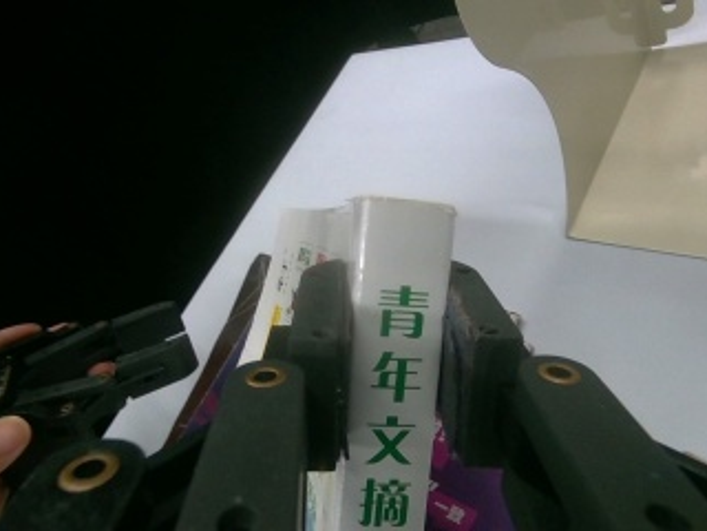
Prompt: Along the viewing direction, how far away is the point at (374, 140) in cm? No need to be exact. Just the number.
Response: 39

Prompt: Check if the point at (334, 454) is closer to camera than the beige folding book rack at (690, 142). Yes or no?
Response: yes

Prompt: Locate a white book with one point.
Response: (401, 366)

